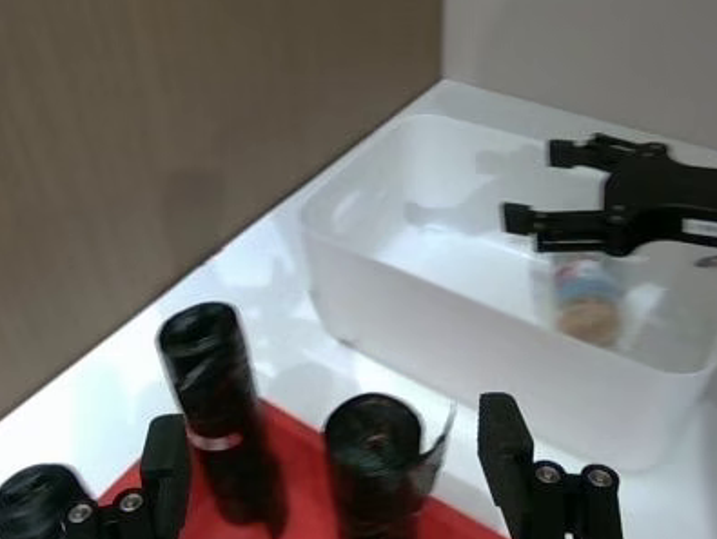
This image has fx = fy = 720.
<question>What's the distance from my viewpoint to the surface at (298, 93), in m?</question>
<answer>0.71 metres</answer>
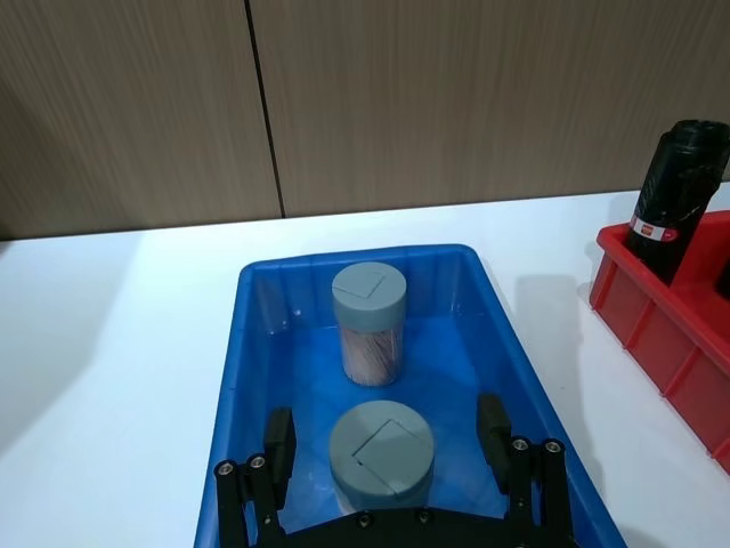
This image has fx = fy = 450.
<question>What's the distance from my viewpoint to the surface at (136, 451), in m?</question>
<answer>0.30 metres</answer>
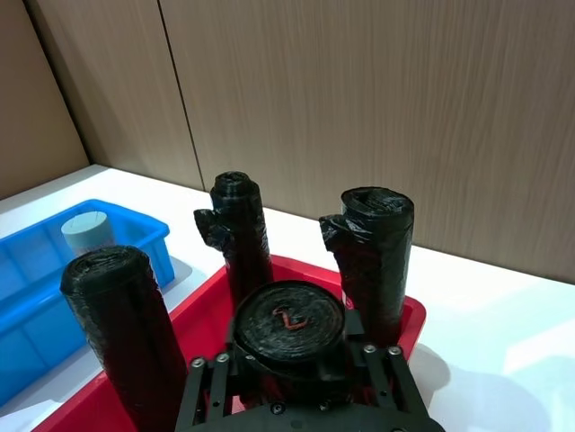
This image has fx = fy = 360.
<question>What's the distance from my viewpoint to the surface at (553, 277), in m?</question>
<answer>0.37 metres</answer>
